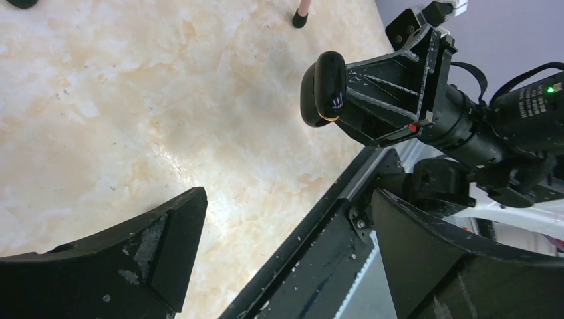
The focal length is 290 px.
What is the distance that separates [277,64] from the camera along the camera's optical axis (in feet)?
1.289

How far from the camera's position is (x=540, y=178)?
0.906 feet

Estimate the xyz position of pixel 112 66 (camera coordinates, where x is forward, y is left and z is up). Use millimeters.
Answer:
(260, 159, 86)

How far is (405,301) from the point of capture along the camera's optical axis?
107mm

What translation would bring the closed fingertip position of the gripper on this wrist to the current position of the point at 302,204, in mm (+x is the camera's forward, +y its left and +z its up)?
(259, -23, -44)

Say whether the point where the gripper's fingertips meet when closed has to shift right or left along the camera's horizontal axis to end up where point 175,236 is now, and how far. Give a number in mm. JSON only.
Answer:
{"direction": "left", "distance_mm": 43}

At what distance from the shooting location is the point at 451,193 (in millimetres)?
399

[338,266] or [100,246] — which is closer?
[100,246]

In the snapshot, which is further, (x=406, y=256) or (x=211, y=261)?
(x=211, y=261)

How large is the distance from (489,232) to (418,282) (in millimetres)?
946

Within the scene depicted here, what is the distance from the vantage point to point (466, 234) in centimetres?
9.0

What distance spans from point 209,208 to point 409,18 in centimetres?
29.3

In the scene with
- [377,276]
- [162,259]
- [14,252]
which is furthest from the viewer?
[377,276]

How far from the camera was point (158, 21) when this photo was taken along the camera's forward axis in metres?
0.290

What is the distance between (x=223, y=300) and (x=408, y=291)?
264 millimetres

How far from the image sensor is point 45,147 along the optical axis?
8.85 inches

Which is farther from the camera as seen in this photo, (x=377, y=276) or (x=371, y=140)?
(x=377, y=276)

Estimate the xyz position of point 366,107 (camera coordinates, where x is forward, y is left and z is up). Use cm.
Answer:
(22.8, -6.3, 4.1)

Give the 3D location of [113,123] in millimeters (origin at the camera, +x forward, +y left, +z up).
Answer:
(258, 157, 33)

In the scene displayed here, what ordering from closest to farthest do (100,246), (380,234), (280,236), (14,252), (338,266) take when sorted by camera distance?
(100,246) → (380,234) → (14,252) → (280,236) → (338,266)

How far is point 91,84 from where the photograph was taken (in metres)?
0.248

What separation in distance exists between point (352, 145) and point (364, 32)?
0.228m

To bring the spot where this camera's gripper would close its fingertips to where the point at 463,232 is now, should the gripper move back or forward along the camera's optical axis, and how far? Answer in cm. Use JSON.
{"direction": "back", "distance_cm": 5.8}

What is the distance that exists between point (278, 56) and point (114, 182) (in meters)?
0.257

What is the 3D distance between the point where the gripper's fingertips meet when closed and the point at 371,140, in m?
0.154

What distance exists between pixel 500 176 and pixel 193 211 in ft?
1.004

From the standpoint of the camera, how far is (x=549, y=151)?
25.8 cm
